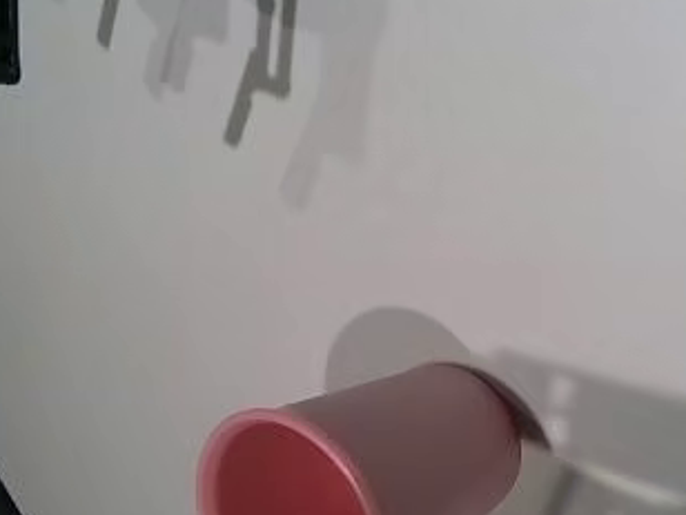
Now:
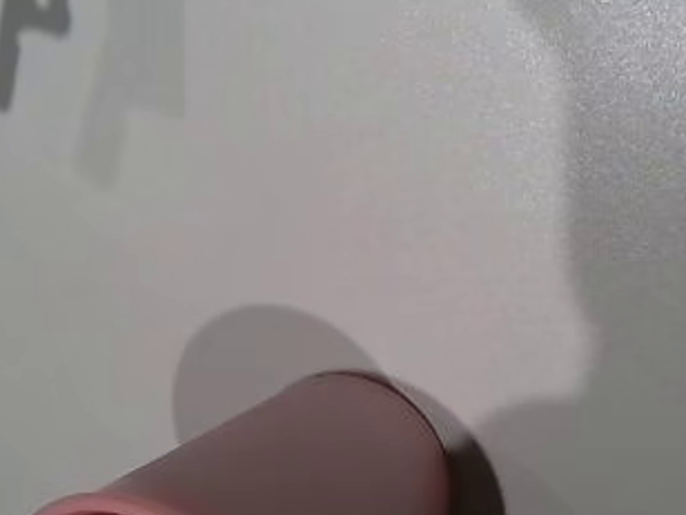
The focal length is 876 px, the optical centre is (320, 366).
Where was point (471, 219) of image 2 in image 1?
[553, 261]
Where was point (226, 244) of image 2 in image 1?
[379, 260]
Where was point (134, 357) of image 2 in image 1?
[303, 337]
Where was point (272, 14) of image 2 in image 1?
[430, 100]
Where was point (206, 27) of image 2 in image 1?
[383, 104]
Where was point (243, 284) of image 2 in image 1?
[388, 290]
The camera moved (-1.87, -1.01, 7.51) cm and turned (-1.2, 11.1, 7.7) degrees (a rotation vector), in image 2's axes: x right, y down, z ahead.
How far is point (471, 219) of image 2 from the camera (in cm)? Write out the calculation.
In image 1: (553, 261)
Lens distortion: small
With the camera's turn undone = (553, 261) rotated by (1.2, -11.1, -7.7) degrees = (362, 227)
Disparity in x = 362 − 471 = -109 px
Pixels from centre = 362 − 320 = 42 px
Depth = (focal length × move right − pixels from centre × move ahead) ÷ disparity = (876 × (-1.87) − 42 × 7.51) ÷ (-109) = (-1638.12 − 315.42) ÷ (-109) = -1953.54 ÷ (-109) = 17.9 cm
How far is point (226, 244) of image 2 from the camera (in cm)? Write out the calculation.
In image 1: (379, 260)
Lens distortion: small
With the camera's turn undone = (379, 260) rotated by (1.2, -11.1, -7.7) degrees = (193, 245)
Disparity in x = 193 − 226 = -33 px
Pixels from centre = 193 − 320 = -127 px
Depth = (focal length × move right − pixels from centre × move ahead) ÷ disparity = (876 × (-1.87) − (-127) × 7.51) ÷ (-33) = (-1638.12 − (-953.77)) ÷ (-33) = -684.35 ÷ (-33) = 20.7 cm
